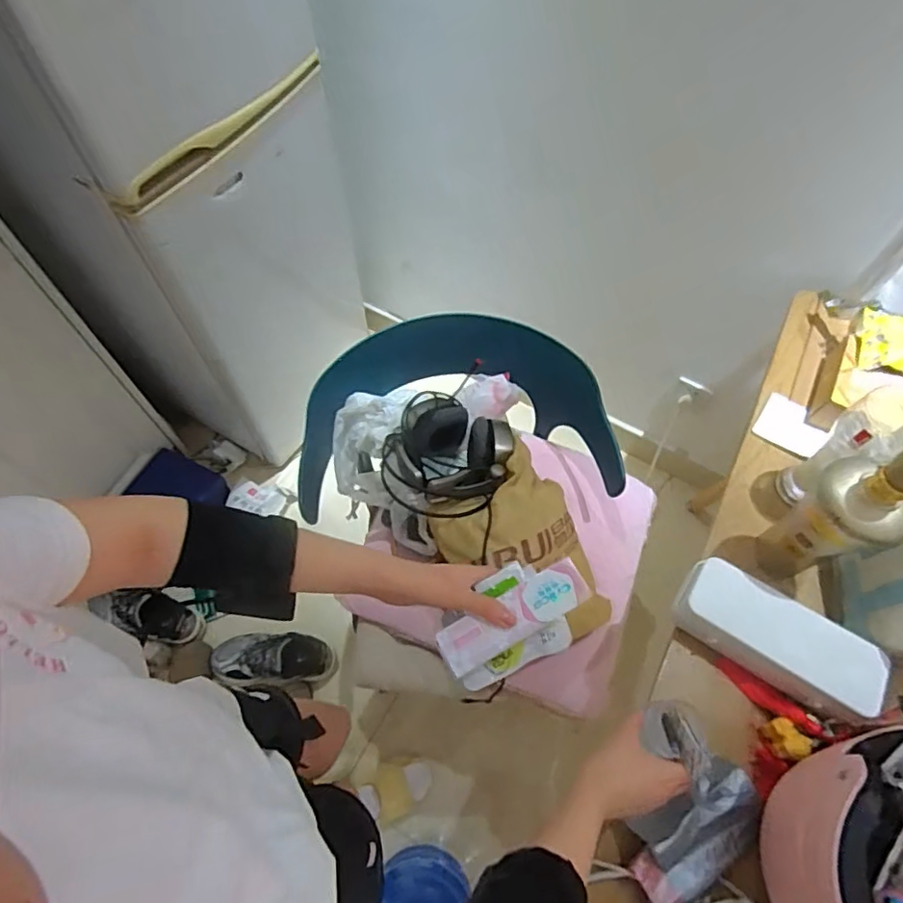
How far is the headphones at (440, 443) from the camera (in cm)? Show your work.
Edge pixels: (382, 450), (513, 450)
True size ≈ 20.5 cm
Size in the image = 513 − 382 = 131 px
Focal length ≈ 570 px
Distance = focal length × true size ÷ size in the image = 570 × 20.5 ÷ 131 = 89.2 cm
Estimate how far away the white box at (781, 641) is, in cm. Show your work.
Edge pixels: (681, 587), (884, 702)
True size ≈ 27.3 cm
Size in the image = √((884 − 681)² + (702 − 587)²) = 233 px
Distance = focal length × true size ÷ size in the image = 570 × 27.3 ÷ 233 = 66.8 cm
